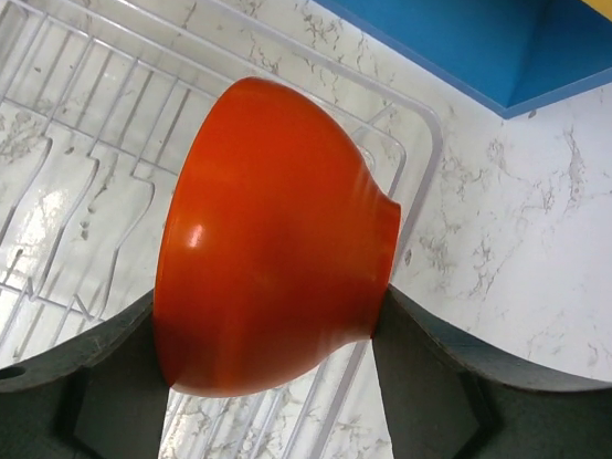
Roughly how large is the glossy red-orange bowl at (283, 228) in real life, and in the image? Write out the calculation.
True size: about 8.7 cm
Edges: (241, 393), (314, 104)
Apparent size = sqrt((314 - 241)^2 + (393 - 104)^2) = 298 px
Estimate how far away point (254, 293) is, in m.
0.108
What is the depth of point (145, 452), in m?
0.106
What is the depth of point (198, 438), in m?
0.320
